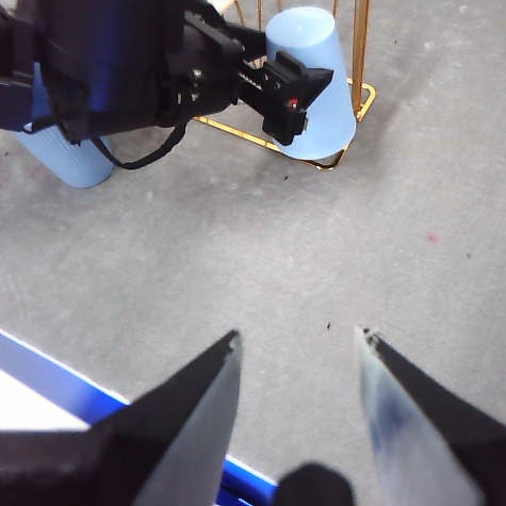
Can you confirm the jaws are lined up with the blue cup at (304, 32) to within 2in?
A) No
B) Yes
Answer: A) No
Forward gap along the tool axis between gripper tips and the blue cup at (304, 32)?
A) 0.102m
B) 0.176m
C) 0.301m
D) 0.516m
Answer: C) 0.301m
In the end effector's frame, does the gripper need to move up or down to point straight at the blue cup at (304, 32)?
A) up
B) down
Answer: A) up
